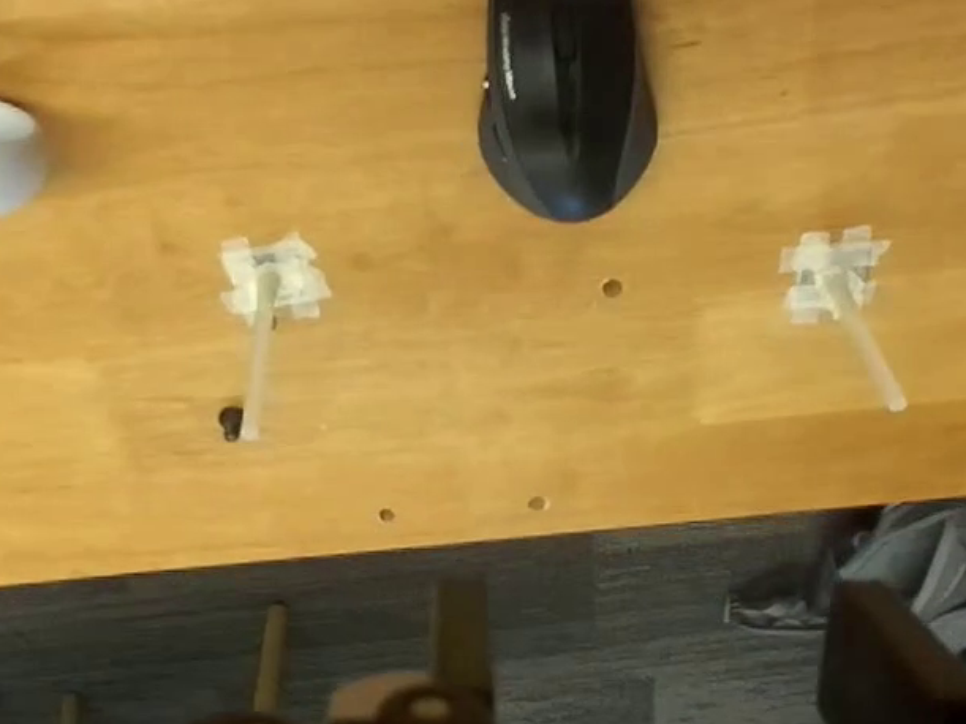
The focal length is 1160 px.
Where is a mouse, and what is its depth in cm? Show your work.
Position in the image: (568, 103)
Endpoints: (484, 94), (652, 94)
Span in the image = 652 - 484 = 168 px
Physical span: about 6.6 cm
Distance from the camera = focal length * physical span / span in the image = 1160 * 6.6 / 168 = 45.6 cm
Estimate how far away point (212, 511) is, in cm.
61.6
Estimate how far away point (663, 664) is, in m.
1.876
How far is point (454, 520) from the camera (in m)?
0.622
